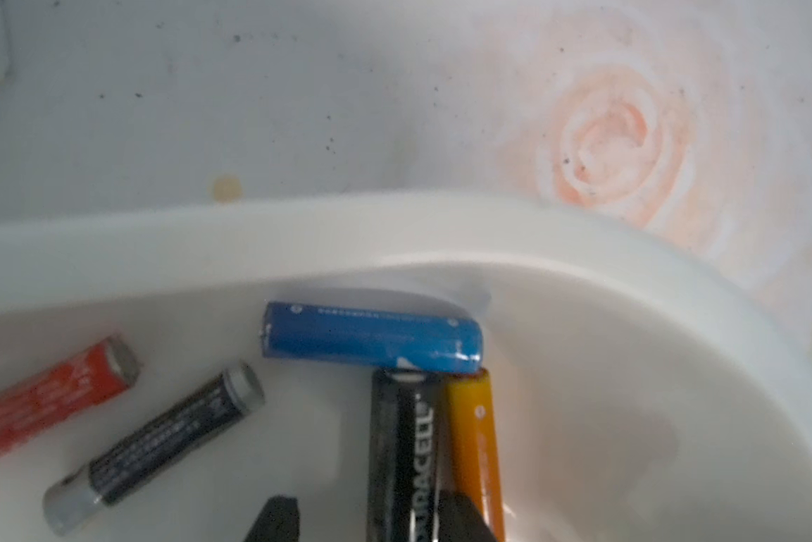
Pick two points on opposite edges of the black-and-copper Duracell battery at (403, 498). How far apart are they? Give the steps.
True size ≈ 1.2 cm
Edge pixels: (368, 497), (434, 500)
Size in the image = √((434 - 368)² + (500 - 497)²) = 66 px
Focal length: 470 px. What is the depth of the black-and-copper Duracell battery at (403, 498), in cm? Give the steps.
Depth = focal length × true size / size in the image = 470 × 1.2 / 66 = 8.5 cm
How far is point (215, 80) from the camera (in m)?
0.093
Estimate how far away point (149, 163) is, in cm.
9.1
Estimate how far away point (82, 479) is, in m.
0.088
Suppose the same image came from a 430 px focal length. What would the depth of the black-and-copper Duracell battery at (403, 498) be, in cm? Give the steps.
Depth = focal length × true size / size in the image = 430 × 1.2 / 66 = 7.8 cm
